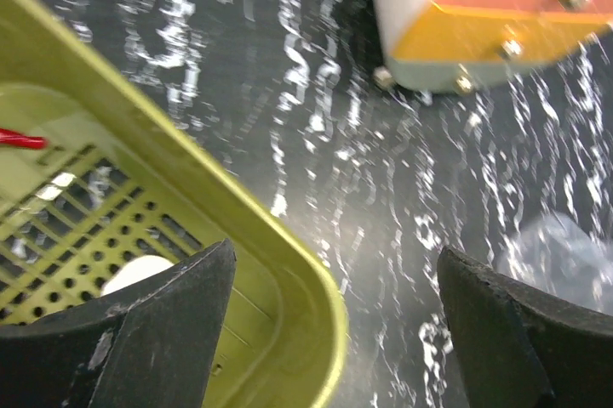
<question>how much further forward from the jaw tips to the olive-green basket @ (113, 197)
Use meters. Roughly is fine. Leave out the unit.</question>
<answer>0.14</answer>
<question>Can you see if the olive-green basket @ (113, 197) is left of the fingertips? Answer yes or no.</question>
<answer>Yes</answer>
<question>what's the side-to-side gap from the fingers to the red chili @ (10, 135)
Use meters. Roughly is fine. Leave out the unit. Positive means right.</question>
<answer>-0.28</answer>
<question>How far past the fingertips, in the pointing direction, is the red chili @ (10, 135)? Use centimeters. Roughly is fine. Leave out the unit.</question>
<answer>17</answer>
